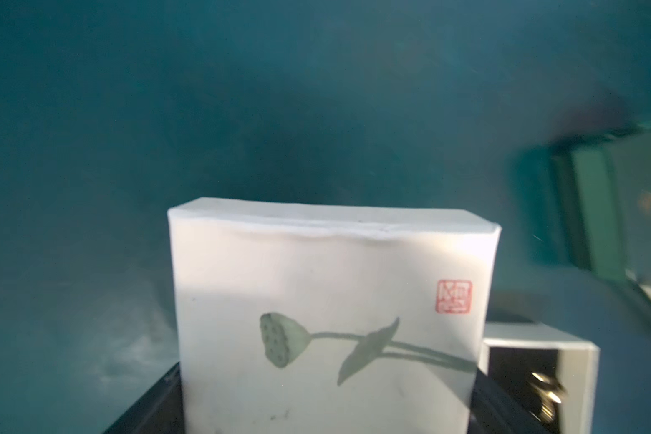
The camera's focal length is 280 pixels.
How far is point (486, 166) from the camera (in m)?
0.186
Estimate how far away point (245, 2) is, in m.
0.148
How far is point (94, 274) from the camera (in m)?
0.130
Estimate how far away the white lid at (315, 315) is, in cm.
7.0
